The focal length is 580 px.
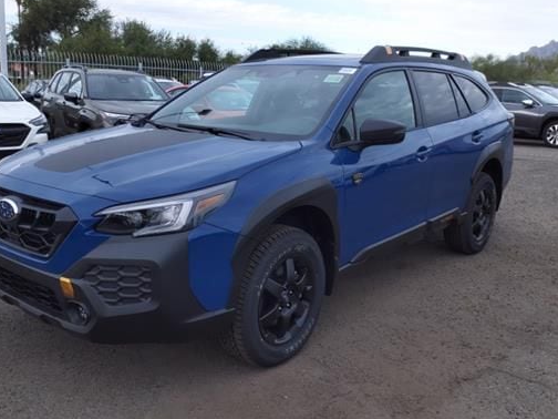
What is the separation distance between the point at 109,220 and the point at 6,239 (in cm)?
76

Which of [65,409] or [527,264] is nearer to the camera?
[65,409]

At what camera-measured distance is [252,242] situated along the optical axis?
2.95m

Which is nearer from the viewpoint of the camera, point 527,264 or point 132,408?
point 132,408

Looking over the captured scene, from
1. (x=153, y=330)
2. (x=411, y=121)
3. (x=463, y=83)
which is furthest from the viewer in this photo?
(x=463, y=83)

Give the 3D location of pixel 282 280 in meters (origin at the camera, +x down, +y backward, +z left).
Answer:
(0.40, -3.27, -0.02)

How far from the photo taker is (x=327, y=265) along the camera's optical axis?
3.62m

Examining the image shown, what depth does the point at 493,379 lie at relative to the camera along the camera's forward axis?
3.30 metres

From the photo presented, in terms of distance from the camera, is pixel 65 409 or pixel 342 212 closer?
pixel 65 409

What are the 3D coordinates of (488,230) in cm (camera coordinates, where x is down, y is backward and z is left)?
(19, -558, -198)

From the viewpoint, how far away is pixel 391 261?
5.26 meters

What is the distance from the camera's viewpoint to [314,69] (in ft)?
13.4

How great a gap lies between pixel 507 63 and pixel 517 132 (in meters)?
31.3

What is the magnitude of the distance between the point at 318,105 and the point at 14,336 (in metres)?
2.42

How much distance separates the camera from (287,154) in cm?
324

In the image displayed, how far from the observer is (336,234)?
353 centimetres

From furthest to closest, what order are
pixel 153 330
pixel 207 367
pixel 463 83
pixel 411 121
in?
pixel 463 83, pixel 411 121, pixel 207 367, pixel 153 330

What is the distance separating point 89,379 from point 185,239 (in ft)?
3.74

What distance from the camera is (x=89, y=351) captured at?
351 cm

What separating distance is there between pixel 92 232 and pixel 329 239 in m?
1.47

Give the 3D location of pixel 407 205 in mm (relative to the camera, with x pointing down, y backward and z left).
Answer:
(-29, -4168, -913)

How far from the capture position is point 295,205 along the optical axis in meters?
3.17

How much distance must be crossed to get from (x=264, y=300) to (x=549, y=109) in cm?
1381
